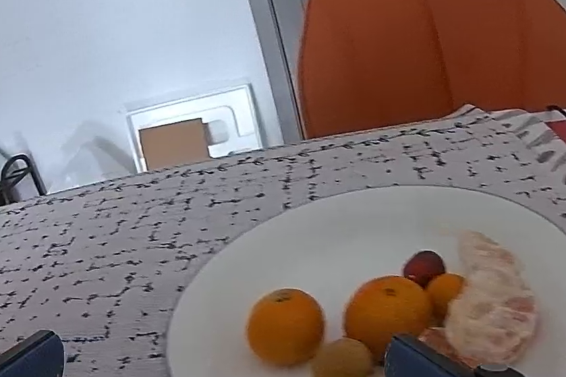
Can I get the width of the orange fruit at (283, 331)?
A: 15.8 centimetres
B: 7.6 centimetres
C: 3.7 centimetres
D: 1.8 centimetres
C: 3.7 centimetres
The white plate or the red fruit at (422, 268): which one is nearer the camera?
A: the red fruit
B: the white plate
A: the red fruit
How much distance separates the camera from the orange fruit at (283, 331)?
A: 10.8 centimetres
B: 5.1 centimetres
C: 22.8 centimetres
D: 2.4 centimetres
C: 22.8 centimetres
